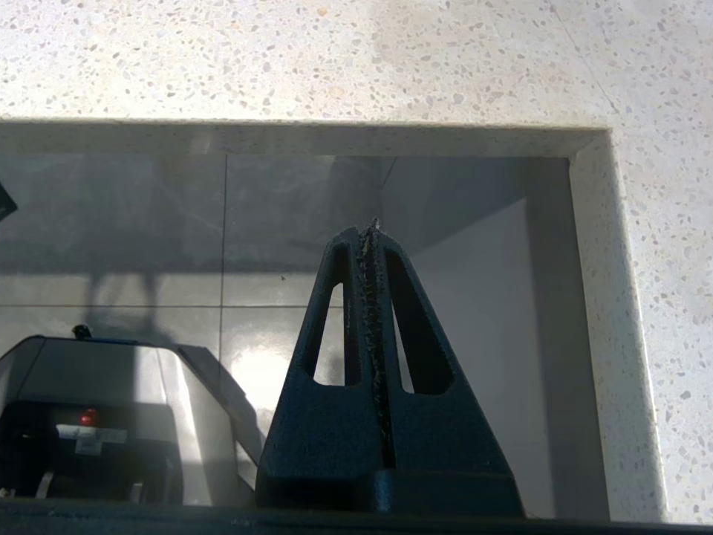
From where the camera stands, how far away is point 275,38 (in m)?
0.234

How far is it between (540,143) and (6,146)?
27.8 cm

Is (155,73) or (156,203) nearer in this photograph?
(155,73)

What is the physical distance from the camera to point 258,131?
232mm

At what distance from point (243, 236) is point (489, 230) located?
28.02 inches

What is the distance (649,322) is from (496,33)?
15.9cm

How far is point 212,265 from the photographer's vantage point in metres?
1.036

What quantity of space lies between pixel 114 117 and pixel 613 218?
0.247m

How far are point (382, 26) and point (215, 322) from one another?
34.00 inches

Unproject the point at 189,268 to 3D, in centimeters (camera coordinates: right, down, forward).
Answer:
(-36.9, 0.2, 102.7)

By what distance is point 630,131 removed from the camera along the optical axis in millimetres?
250

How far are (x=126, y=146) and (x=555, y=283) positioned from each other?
0.933 ft

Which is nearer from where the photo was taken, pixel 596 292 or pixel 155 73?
pixel 155 73

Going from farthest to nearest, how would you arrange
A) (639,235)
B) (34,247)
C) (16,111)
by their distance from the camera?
(34,247)
(639,235)
(16,111)

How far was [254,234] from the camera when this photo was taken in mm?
1063

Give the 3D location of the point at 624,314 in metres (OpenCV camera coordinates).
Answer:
(0.128, 0.023, 0.240)

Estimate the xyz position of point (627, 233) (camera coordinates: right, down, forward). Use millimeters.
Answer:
(129, -16, 240)

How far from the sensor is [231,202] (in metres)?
1.073

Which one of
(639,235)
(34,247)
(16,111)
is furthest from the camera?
(34,247)

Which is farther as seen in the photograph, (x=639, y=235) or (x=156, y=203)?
(x=156, y=203)

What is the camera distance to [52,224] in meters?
1.009

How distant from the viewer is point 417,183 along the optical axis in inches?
27.64

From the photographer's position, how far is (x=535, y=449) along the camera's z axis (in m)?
0.374
